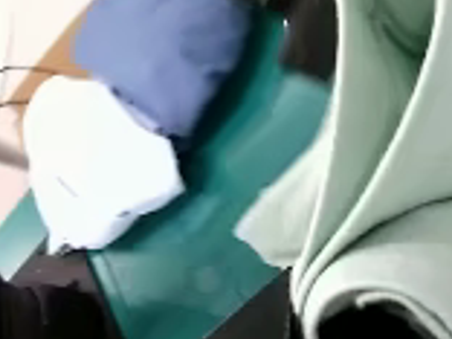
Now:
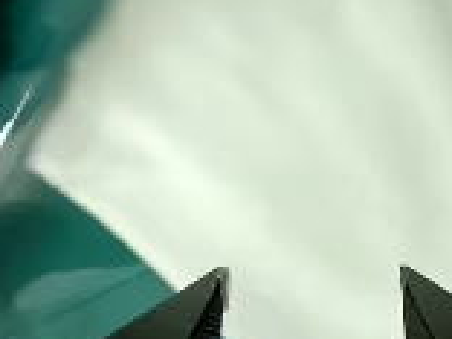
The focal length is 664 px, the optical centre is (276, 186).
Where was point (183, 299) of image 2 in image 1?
on the gripper
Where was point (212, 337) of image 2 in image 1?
on the gripper
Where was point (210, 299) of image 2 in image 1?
on the gripper
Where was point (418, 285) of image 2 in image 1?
on the gripper
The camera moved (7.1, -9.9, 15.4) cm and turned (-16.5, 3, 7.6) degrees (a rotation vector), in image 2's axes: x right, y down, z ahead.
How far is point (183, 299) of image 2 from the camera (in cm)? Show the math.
In image 1: it moves with the camera, so can't triangulate
Estimated depth ≈ 14.4 cm
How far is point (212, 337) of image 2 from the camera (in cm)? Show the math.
In image 1: it moves with the camera, so can't triangulate
Estimated depth ≈ 15.3 cm
